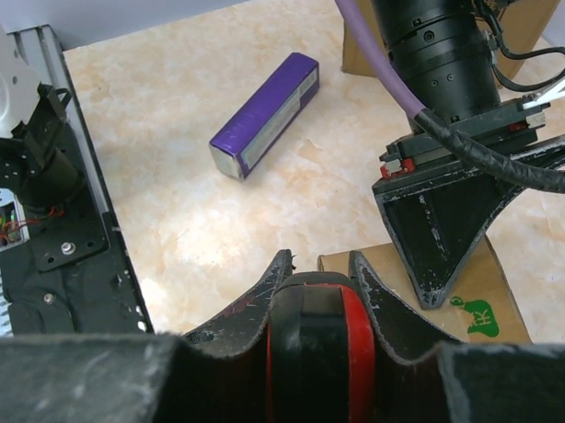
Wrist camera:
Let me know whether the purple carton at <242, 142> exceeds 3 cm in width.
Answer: Yes.
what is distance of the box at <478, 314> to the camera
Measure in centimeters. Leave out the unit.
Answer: 24.0
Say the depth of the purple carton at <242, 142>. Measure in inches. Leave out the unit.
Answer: 17.9
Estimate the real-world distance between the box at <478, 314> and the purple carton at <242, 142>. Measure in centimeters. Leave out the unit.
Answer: 32.1
